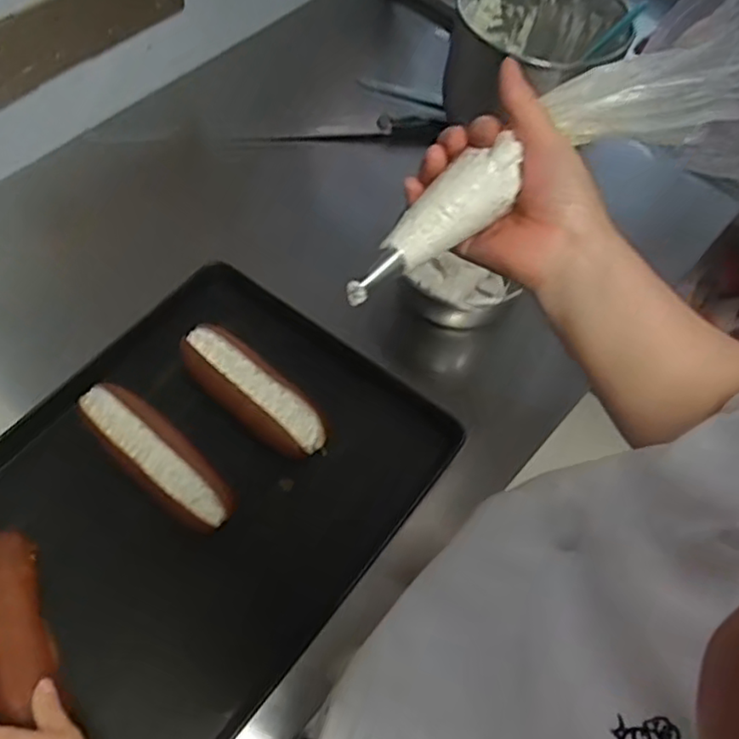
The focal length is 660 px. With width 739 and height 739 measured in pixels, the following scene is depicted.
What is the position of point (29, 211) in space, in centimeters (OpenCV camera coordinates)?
(-55.2, -25.4, 107.2)

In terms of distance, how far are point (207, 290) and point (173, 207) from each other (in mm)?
428

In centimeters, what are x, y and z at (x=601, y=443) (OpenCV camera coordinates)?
(23.5, 7.7, 68.5)

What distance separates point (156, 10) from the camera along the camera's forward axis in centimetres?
102.3

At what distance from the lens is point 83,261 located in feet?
3.80

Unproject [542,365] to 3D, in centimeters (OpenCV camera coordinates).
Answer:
(20.1, -0.3, 79.6)

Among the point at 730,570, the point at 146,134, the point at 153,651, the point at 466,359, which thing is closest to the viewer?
the point at 730,570

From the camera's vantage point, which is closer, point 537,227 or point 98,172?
point 537,227

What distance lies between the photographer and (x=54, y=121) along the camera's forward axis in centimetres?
120.0

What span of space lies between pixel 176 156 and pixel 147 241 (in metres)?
0.16

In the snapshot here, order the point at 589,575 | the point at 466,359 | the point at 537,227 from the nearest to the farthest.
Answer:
the point at 589,575 → the point at 537,227 → the point at 466,359

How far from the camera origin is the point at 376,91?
1.13m

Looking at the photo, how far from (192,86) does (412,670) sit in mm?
1003

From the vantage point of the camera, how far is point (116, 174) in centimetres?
111.0

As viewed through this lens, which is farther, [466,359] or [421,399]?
[466,359]

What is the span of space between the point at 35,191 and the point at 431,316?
0.68 m

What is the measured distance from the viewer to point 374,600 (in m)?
0.76

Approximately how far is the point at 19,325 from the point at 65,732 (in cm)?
82.7

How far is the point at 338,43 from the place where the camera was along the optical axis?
1.08 m

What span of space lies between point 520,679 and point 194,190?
1079mm

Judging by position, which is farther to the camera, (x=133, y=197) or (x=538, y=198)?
(x=133, y=197)

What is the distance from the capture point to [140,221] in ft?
3.85

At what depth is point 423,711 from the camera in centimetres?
26.4
